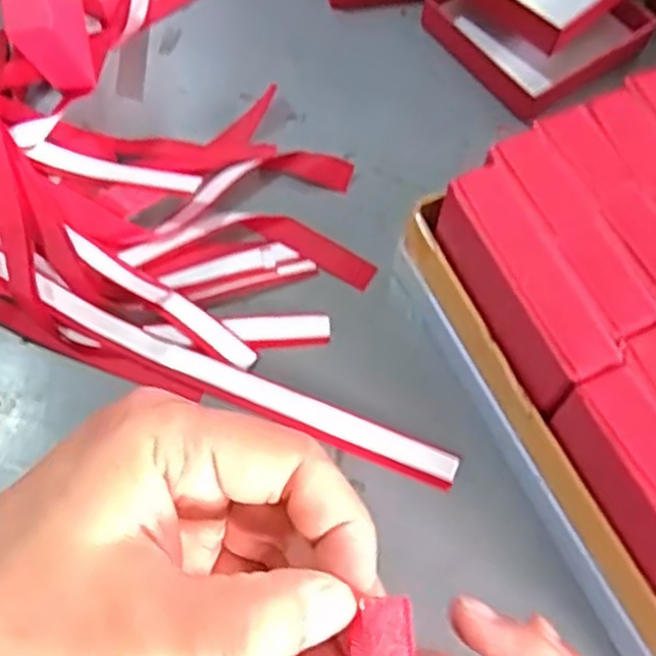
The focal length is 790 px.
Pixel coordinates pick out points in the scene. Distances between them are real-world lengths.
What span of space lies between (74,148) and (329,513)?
0.293m

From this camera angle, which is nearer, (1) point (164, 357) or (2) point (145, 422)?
(2) point (145, 422)

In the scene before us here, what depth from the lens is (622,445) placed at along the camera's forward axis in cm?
27.1

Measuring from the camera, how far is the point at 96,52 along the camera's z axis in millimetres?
454

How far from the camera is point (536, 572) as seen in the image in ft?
1.116

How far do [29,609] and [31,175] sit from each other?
0.876ft

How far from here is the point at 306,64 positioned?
0.453 meters

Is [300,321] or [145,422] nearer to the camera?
[145,422]

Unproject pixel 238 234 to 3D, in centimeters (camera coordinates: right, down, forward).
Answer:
(-4.6, -4.8, 40.3)

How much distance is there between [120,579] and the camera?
0.577 feet

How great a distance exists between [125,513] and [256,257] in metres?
0.228

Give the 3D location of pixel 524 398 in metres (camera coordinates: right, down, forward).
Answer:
(0.076, 0.027, 0.314)

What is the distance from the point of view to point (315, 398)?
0.374 m

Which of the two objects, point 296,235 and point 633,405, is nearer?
point 633,405

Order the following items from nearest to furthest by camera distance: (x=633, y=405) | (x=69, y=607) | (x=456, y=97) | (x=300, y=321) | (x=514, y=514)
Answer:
(x=69, y=607)
(x=633, y=405)
(x=514, y=514)
(x=300, y=321)
(x=456, y=97)

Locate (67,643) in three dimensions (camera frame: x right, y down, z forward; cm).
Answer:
(-5.8, 7.0, 17.4)

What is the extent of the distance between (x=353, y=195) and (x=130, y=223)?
11.9cm

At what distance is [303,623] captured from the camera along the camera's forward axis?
184 mm

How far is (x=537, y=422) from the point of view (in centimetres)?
31.2

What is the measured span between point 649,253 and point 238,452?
186 mm

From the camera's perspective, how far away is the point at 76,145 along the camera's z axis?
41.3 cm

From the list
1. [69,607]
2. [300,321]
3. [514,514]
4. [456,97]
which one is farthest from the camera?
[456,97]
